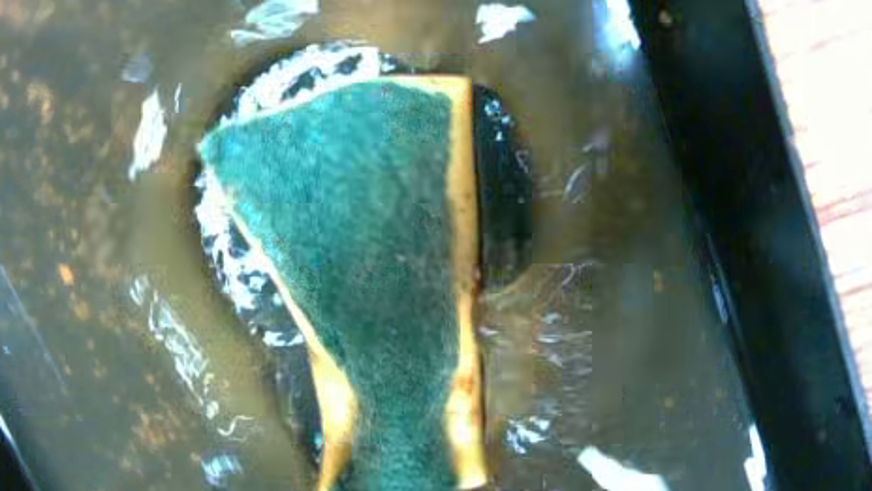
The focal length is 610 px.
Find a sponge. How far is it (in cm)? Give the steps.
Position in the image: (341, 170)
Edge pixels: (327, 93), (454, 487)
Span in the image = sqrt((454 - 327)**2 + (487 - 93)**2) = 414 px
Real span ~ 8.0 cm
Distance from the camera = focal length * real span / span in the image = 610 * 8.0 / 414 = 11.8 cm
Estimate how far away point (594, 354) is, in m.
0.138
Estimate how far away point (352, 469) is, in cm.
12.3
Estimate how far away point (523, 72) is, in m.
0.126
